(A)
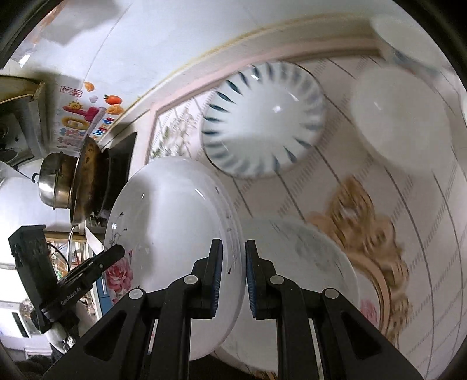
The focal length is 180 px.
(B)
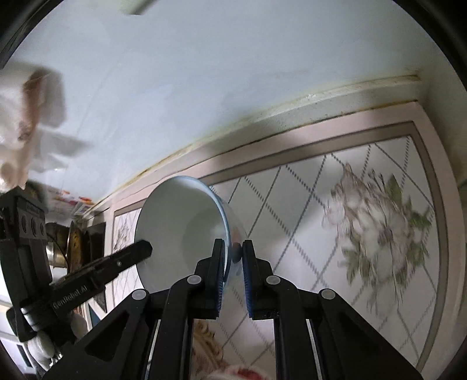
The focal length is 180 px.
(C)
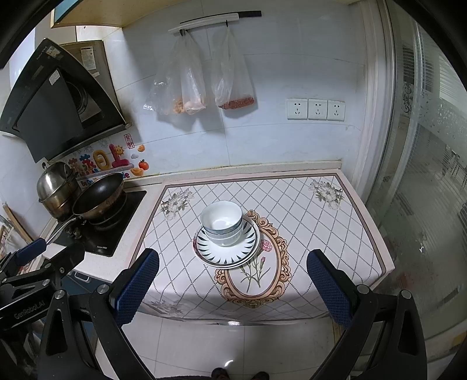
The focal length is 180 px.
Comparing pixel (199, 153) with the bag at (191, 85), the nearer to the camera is the bag at (191, 85).
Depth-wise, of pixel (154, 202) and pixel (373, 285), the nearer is pixel (373, 285).
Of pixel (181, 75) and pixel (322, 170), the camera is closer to pixel (181, 75).
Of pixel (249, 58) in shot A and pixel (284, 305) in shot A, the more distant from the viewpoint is pixel (249, 58) in shot A.
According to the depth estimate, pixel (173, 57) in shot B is 13.4 cm from the camera.
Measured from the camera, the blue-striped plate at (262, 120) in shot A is 22.6 cm away.
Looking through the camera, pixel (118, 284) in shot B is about 44.5 cm away.
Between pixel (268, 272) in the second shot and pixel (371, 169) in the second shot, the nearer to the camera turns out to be pixel (268, 272) in the second shot.
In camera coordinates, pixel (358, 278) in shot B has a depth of 15.2 cm.
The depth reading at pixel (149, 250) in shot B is 15.4 cm.
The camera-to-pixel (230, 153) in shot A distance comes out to 25.0 cm.
